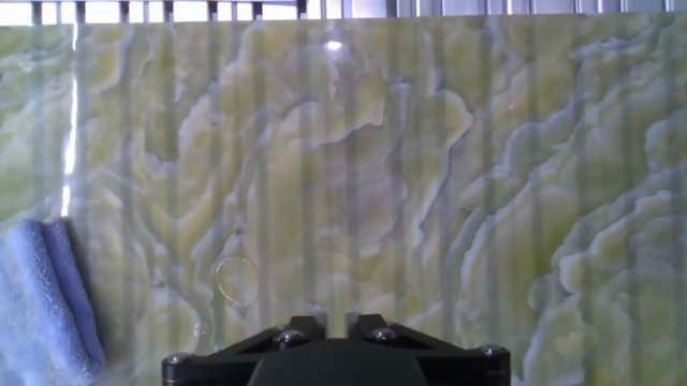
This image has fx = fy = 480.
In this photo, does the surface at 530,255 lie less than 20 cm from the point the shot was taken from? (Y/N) N
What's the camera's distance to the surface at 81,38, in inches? 17.2
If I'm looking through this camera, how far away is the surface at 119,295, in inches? 16.9
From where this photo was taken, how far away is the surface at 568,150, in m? 0.426
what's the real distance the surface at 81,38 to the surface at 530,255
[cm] 44.4
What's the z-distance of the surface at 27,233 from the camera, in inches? 15.9
